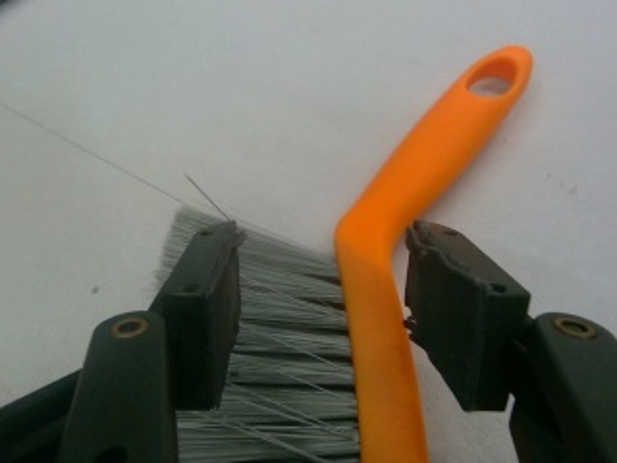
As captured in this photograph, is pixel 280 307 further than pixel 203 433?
Yes

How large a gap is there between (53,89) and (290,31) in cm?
13.1

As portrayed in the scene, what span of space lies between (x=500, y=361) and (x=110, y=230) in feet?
0.49

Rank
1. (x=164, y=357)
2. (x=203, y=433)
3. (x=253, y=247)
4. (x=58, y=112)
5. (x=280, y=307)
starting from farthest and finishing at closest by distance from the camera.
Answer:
1. (x=58, y=112)
2. (x=253, y=247)
3. (x=280, y=307)
4. (x=203, y=433)
5. (x=164, y=357)

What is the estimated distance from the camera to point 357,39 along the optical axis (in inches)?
7.95

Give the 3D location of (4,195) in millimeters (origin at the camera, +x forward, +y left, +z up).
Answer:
(185, 140, 16)

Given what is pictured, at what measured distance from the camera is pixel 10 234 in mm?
173

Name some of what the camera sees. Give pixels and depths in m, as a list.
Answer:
- bristles (284, 319): 0.125 m
- orange handle (417, 164): 0.147 m

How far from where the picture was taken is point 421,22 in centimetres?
20.2

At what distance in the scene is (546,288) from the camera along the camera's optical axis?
134 mm

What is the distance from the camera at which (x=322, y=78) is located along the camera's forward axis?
192 mm

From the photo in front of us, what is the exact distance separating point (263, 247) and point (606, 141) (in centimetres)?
13.0

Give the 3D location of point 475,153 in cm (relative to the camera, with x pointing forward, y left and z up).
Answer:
(15.5, -6.0, 2.8)

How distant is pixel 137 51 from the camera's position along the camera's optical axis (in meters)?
0.22

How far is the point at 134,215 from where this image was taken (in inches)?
6.65

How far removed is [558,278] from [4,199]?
0.737 ft

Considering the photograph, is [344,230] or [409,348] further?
[344,230]

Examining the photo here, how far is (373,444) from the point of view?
9.6 centimetres
